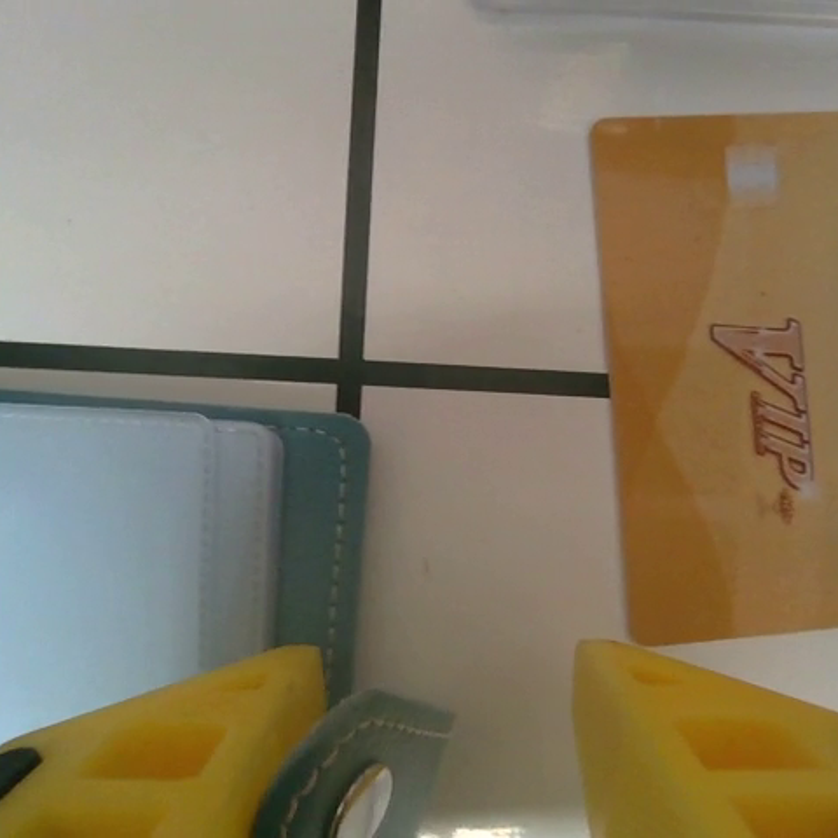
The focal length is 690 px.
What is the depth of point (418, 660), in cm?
10.7
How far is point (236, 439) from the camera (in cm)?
10.3
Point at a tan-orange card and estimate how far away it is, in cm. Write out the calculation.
Pixel: (767, 376)
Endpoints: (746, 115), (789, 630)
Apparent size = √((789 − 746)² + (630 − 115)²) = 517 px
Actual size ≈ 8.5 cm
Depth = focal length × actual size / apparent size = 690 × 8.5 / 517 = 11.3 cm
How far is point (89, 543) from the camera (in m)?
0.100
